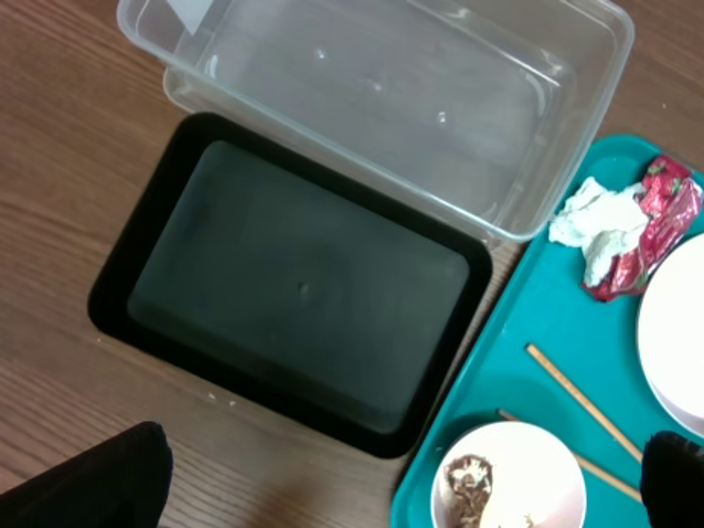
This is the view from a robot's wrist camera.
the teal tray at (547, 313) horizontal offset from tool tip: right: 5 in
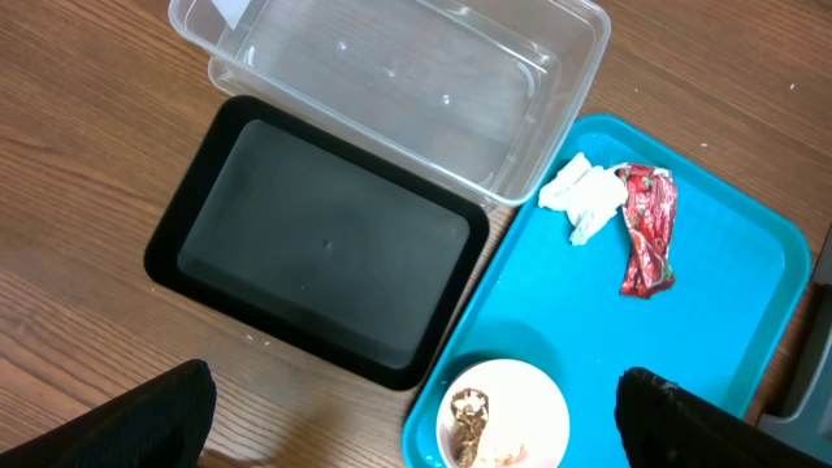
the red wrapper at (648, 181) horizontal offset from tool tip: right: 9 in
